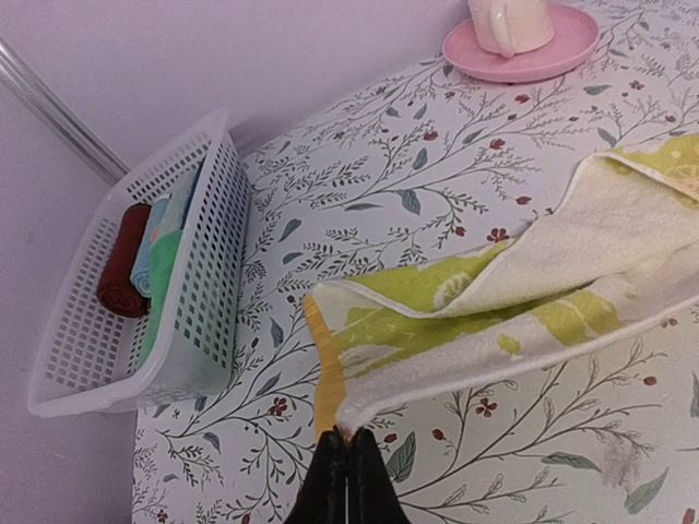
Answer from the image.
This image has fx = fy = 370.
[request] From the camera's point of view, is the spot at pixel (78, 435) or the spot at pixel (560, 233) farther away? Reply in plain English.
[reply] The spot at pixel (78, 435), I'd say.
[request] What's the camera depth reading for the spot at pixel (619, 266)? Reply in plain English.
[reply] Its depth is about 17.9 cm.
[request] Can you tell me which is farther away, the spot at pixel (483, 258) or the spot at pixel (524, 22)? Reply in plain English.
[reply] The spot at pixel (524, 22), by depth.
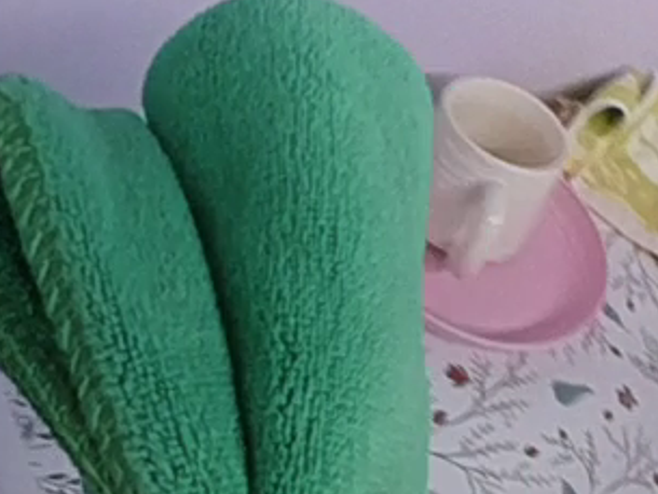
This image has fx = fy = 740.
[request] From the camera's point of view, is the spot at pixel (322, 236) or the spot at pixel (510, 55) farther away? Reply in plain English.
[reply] The spot at pixel (510, 55), I'd say.
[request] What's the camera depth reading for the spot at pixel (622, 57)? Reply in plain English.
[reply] Its depth is about 61.4 cm.
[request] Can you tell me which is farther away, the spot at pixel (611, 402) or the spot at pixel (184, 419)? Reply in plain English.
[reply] The spot at pixel (611, 402), by depth.
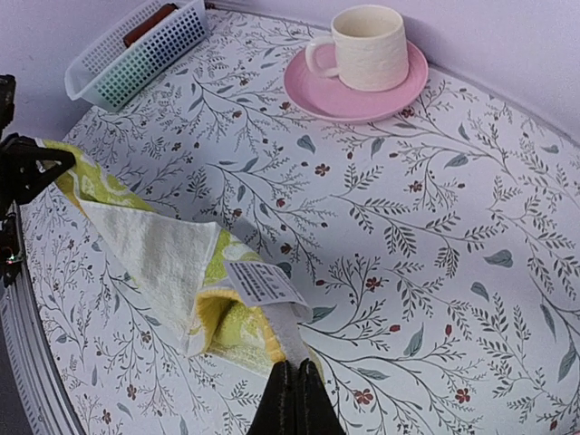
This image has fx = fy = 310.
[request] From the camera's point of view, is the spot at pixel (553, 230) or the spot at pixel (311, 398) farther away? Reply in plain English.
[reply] The spot at pixel (553, 230), I'd say.
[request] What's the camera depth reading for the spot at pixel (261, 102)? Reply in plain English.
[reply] Its depth is about 43.0 cm.
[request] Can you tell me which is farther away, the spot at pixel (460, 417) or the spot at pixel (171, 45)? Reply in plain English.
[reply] The spot at pixel (171, 45), by depth.
